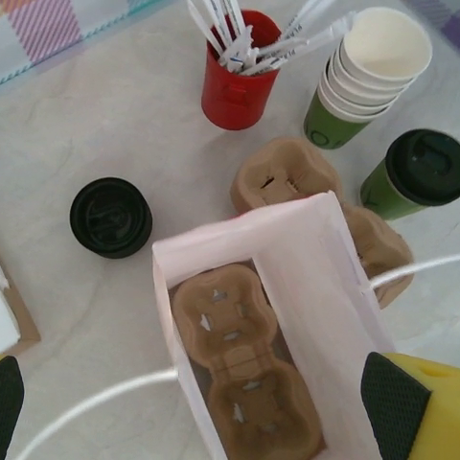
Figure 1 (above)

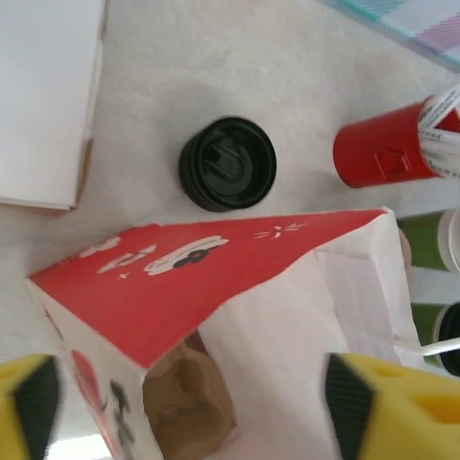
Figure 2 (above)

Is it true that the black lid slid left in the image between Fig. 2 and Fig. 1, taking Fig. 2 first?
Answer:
yes
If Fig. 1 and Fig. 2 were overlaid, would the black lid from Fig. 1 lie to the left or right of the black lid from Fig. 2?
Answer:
left
